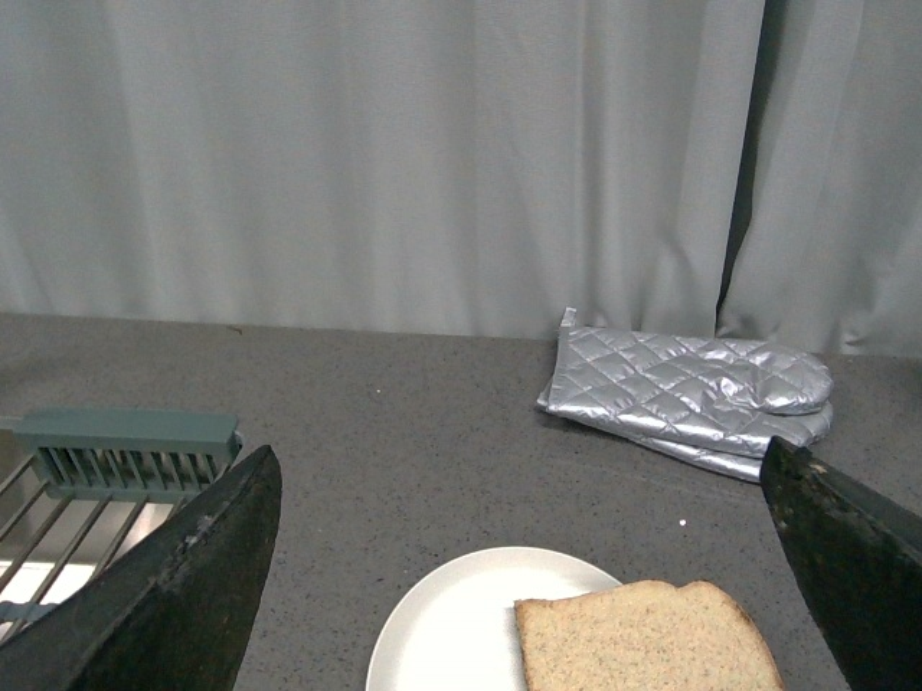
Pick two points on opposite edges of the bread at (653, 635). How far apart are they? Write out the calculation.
True size ≈ 13.9 cm
Edges: (519, 635), (759, 635)
Apparent size = 759 - 519 = 240 px
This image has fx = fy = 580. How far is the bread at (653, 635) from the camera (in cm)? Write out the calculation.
Distance = focal length · true size / apparent size = 580 · 13.9 / 240 = 33.6 cm
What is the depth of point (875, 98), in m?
0.519
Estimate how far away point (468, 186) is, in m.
0.573
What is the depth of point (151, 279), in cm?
65.5
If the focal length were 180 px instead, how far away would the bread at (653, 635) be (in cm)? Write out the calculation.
Distance = focal length · true size / apparent size = 180 · 13.9 / 240 = 10.4 cm
